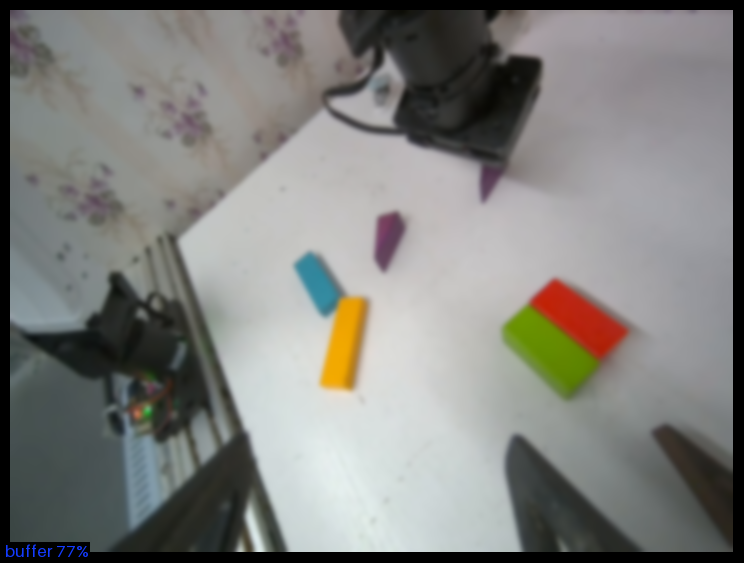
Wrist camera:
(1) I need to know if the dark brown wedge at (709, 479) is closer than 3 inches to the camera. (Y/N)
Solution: N
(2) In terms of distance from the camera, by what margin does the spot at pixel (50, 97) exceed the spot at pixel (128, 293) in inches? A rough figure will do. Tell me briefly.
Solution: Approximately 4 inches.
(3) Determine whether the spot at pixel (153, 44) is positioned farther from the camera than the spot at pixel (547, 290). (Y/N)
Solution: Y
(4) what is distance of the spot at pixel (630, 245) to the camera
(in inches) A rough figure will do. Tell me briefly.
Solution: Approximately 10 inches.
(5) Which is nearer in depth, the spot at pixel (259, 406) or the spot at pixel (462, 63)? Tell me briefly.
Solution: The spot at pixel (462, 63) is closer to the camera.
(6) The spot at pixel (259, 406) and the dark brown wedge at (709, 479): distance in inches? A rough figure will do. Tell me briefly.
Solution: Around 14 inches, point to point.
